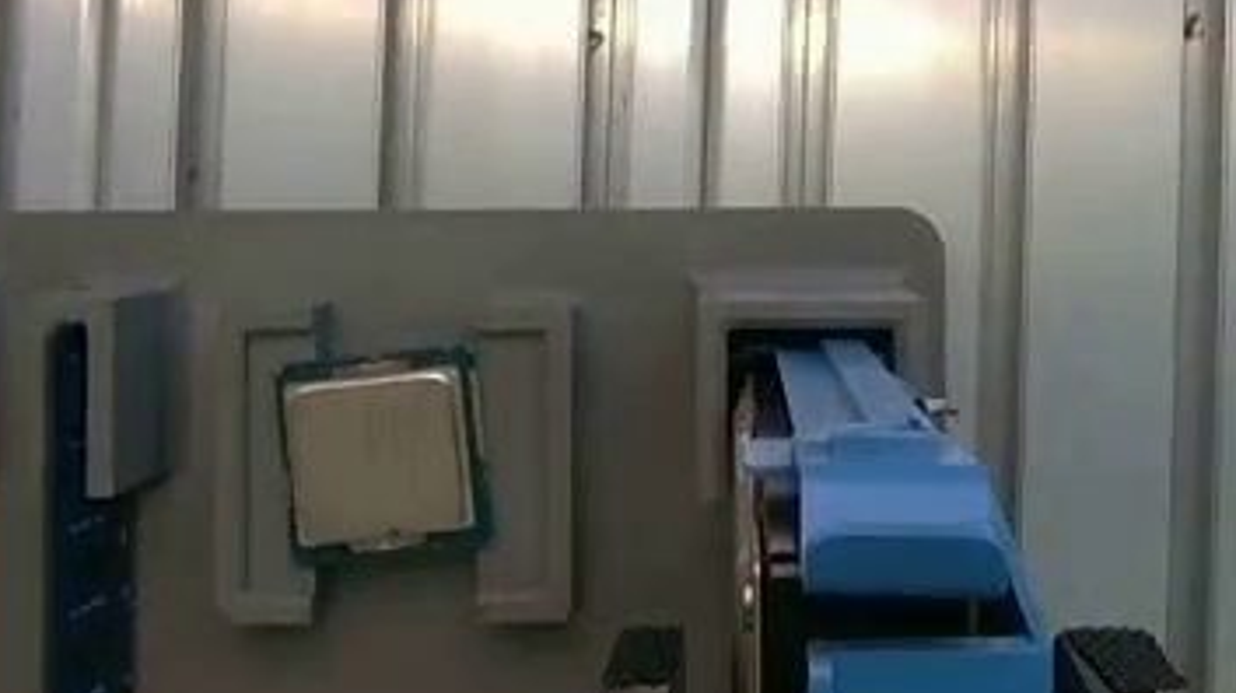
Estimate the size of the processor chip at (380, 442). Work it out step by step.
True size ≈ 3.5 cm
Edges: (373, 358), (389, 550)
Apparent size = √((389 − 373)² + (550 − 358)²) = 193 px
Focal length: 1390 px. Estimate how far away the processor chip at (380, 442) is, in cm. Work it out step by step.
Depth = focal length × true size ÷ apparent size = 1390 × 3.5 ÷ 193 = 25.2 cm
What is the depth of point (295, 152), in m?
0.272
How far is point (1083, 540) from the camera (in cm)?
27.6
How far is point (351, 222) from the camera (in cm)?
26.5
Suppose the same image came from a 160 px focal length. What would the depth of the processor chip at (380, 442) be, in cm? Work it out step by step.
Depth = focal length × true size ÷ apparent size = 160 × 3.5 ÷ 193 = 2.9 cm
